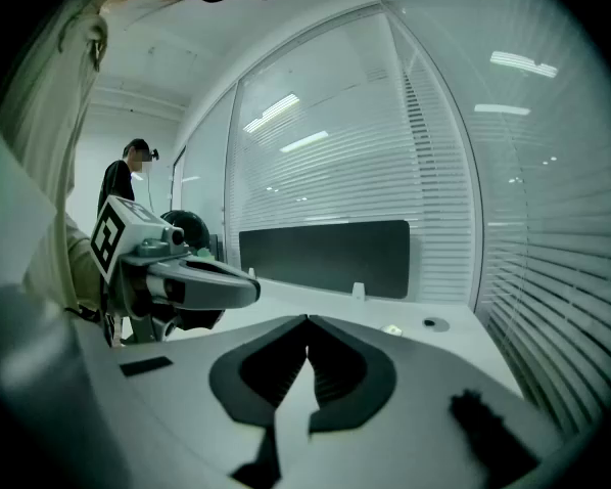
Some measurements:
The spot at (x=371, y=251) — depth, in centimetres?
Approx. 44.4 cm

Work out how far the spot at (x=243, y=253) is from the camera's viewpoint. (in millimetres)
Approx. 774 mm

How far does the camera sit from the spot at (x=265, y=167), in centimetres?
Approx. 68.2 cm

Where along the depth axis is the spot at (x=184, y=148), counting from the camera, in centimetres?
Approx. 127.9 cm

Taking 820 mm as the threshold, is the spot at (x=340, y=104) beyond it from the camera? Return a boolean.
False

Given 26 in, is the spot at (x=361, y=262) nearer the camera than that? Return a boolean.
True

